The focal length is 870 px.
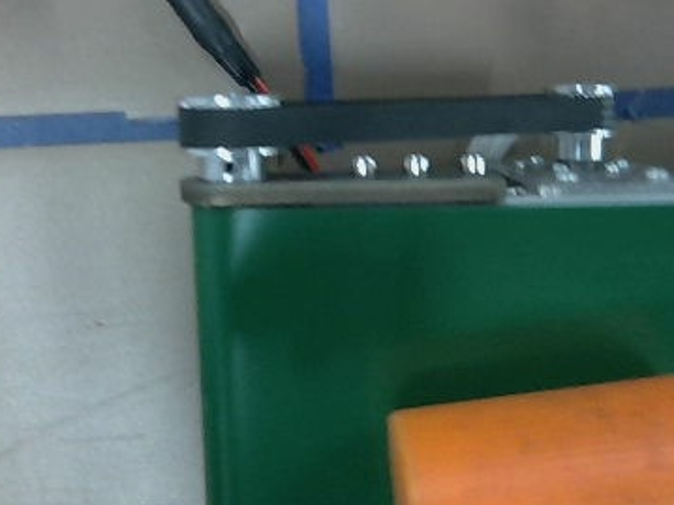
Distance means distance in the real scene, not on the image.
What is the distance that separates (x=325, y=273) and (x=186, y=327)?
9.1 cm

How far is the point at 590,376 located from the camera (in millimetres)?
232

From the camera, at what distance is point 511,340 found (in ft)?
0.75

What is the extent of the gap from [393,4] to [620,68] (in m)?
0.08

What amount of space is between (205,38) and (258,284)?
0.298 ft

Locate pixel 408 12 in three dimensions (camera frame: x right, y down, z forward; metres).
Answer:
(0.023, -0.078, 0.277)

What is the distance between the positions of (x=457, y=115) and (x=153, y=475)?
168 mm

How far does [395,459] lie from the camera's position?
22.4cm

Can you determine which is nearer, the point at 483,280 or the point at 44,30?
the point at 483,280

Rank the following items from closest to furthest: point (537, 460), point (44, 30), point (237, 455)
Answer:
point (537, 460), point (237, 455), point (44, 30)

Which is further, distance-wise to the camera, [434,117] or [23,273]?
[23,273]

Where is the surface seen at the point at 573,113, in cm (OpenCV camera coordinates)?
(6.7, -3.9, 24.2)

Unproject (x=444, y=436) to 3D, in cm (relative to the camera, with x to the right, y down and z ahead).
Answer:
(2.6, 4.5, 21.5)

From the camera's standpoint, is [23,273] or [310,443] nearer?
[310,443]

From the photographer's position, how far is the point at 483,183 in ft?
0.71

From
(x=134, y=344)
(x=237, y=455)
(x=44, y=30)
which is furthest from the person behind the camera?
(x=134, y=344)

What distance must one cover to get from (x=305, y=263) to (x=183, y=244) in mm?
82

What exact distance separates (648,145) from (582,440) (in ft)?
0.40

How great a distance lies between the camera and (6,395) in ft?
0.98

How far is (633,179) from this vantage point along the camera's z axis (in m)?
0.23

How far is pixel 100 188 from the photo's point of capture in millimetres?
285

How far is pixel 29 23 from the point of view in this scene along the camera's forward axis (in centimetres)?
27.3

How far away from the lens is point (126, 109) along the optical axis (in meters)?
0.28
